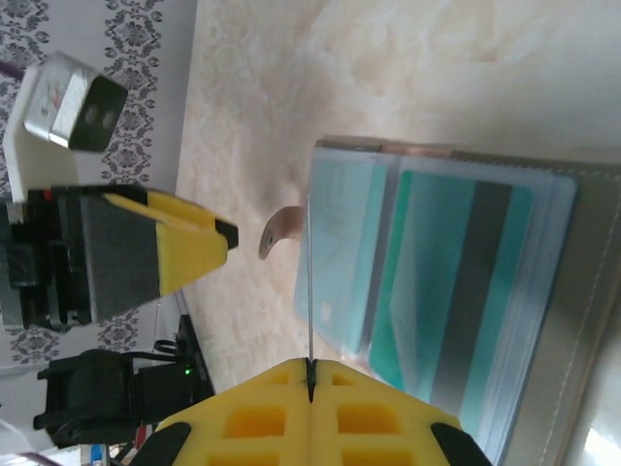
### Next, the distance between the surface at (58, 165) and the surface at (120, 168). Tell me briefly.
16.8 inches

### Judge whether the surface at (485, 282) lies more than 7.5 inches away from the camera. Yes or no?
no

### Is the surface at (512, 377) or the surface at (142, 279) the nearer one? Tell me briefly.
The surface at (512, 377) is closer.

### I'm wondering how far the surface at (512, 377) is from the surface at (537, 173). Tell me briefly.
roughly 2.3 inches

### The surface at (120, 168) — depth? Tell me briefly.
Roughly 23.4 inches from the viewpoint.

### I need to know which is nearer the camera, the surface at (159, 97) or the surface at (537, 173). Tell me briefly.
The surface at (537, 173), I think.

